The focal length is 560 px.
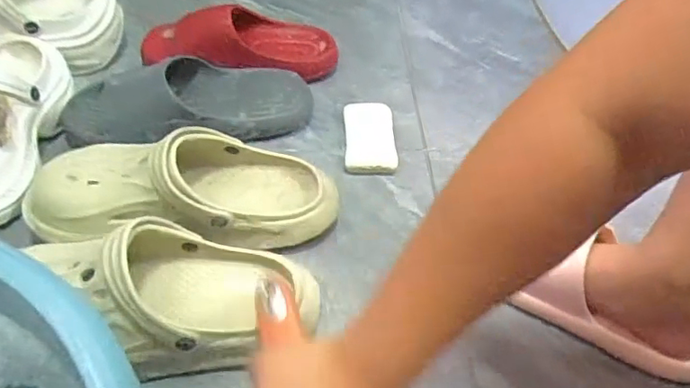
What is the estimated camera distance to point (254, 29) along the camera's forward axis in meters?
0.749

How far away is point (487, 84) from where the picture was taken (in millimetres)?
783

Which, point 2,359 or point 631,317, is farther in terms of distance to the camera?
point 631,317

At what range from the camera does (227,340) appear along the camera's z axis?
18.22 inches

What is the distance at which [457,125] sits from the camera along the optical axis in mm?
710

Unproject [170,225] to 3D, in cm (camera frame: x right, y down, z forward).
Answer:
(-15.2, 2.7, 48.7)

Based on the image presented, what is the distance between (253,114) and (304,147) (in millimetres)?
70

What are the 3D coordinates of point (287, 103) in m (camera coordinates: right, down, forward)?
(-0.068, -0.108, 0.663)

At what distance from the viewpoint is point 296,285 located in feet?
1.706

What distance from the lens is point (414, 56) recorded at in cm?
78.5

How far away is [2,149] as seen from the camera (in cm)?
55.4

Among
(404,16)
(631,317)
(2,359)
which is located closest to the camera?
(2,359)

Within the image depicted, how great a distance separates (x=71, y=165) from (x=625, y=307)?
0.529m

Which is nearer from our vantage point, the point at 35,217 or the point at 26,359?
the point at 26,359

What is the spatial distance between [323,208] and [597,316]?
0.270 m

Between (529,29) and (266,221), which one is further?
(529,29)

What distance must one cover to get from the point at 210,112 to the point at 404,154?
230 mm

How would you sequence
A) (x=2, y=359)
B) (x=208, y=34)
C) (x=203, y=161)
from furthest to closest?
(x=208, y=34), (x=203, y=161), (x=2, y=359)

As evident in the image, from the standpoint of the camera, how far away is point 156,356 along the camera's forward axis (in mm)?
452

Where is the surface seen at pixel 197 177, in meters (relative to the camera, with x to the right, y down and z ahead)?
(-0.157, -0.017, 0.596)

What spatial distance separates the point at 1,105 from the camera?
1.792ft

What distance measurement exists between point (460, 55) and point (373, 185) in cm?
28.5

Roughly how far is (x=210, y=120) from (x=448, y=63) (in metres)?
0.355
